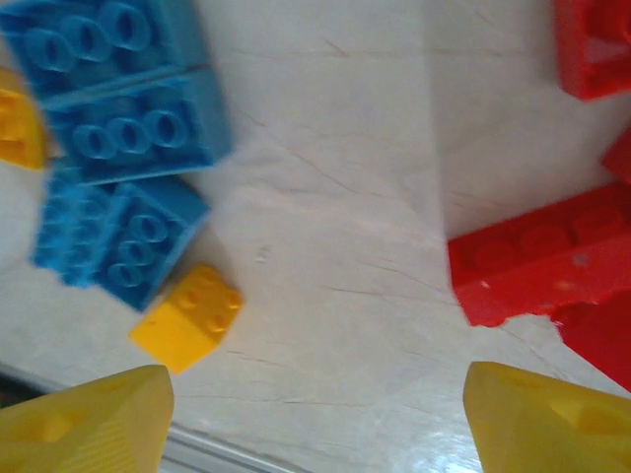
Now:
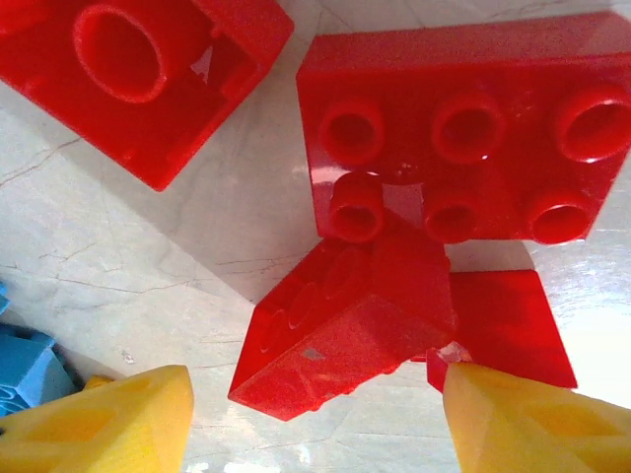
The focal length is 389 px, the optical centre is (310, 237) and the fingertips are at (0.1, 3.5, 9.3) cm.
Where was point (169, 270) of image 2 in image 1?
[403, 183]
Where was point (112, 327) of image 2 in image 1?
[287, 217]
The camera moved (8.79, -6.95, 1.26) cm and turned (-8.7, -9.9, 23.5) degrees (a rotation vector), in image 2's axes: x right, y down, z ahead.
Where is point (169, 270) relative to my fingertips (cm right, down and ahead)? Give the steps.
In image 1: (403, 183)
Lens distortion: small
Without the rotation = (403, 183) rotated by (8.7, 9.9, -23.5) degrees = (436, 67)
Parallax in x = 436 - 169 = 267 px
Pixels from centre = 436 - 310 = 126 px
Depth = (focal length * move right - pixels from centre * move ahead) / parallax = (389 * 8.79 - 126 * 1.26) / 267 = (3419.31 - 158.76) / 267 = 3260.55 / 267 = 12.2 cm
Right of the camera = (x - centre x) * depth / focal length = (169 - 310) * 12.2 / 389 = -4.4 cm
Down from the camera = (y - centre y) * depth / focal length = (270 - 237) * 12.2 / 389 = 1.0 cm
From the fingertips = (right, down, depth) - fingertips = (-4.4, 1.0, 12.2) - (0.1, 3.5, 9.3) = (-4.5, -2.5, 2.9) cm
If I closed now, would that point be between the fingertips? no
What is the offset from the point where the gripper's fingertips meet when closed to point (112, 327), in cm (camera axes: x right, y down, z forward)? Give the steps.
In image 1: (287, 217)
Lens distortion: small
Without the rotation = (287, 217) rotated by (8.7, 9.9, -23.5) degrees = (334, 156)
Parallax in x = 334 - 112 = 222 px
Pixels from centre = 334 - 310 = 24 px
Depth = (focal length * move right - pixels from centre * move ahead) / parallax = (389 * 8.79 - 24 * 1.26) / 222 = (3419.31 - 30.24) / 222 = 3389.07 / 222 = 15.3 cm
Right of the camera = (x - centre x) * depth / focal length = (112 - 310) * 15.3 / 389 = -7.8 cm
Down from the camera = (y - centre y) * depth / focal length = (327 - 237) * 15.3 / 389 = 3.5 cm
From the fingertips = (right, down, depth) - fingertips = (-7.8, 3.5, 15.3) - (0.1, 3.5, 9.3) = (-7.9, 0.0, 6.0) cm
If I closed now, would that point be between the fingertips? no
